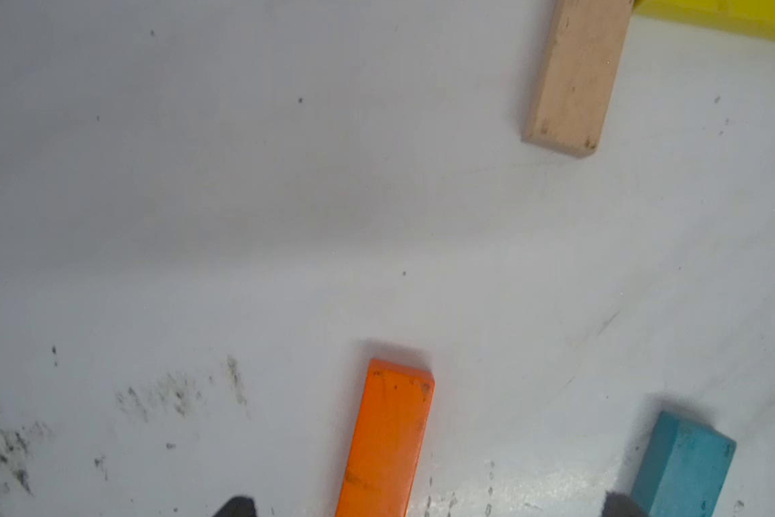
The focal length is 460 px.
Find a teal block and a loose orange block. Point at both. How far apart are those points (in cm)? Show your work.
Teal block: at (683, 488), depth ≈ 19.7 cm
Loose orange block: at (380, 474), depth ≈ 18.9 cm
Difference in the image plane ≈ 13.0 cm
Depth difference = 19.7 - 18.9 = 0.8 cm
Total distance = sqrt(difference in the image plane^2 + depth difference^2) = sqrt(13.0^2 + 0.8^2) = 13.0 cm
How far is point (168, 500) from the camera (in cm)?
19.8
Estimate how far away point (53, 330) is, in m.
0.192
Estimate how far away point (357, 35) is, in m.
0.194
